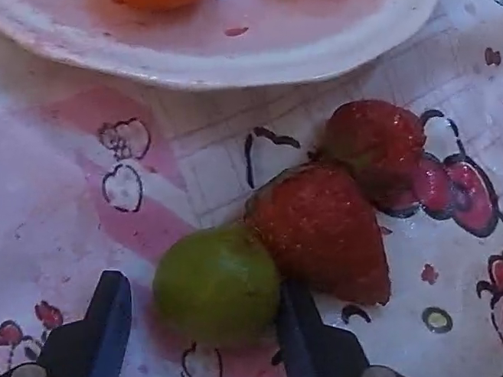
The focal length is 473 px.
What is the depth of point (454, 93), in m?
0.154
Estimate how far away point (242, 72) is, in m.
0.119
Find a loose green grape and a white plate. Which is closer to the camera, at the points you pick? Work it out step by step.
Loose green grape: pixel (217, 283), depth: about 10.9 cm
White plate: pixel (398, 14), depth: about 13.6 cm
Comparison: 10.9 < 13.6
Closer: loose green grape
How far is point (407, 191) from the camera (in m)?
0.144
